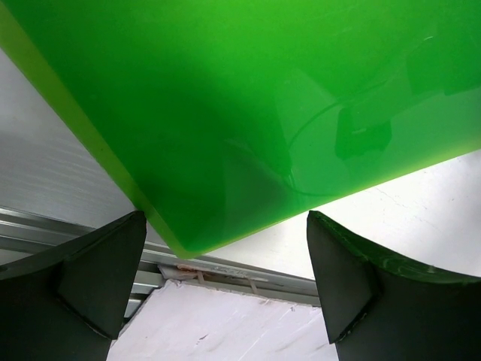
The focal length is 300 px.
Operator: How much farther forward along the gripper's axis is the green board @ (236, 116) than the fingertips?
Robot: 2.0 centimeters
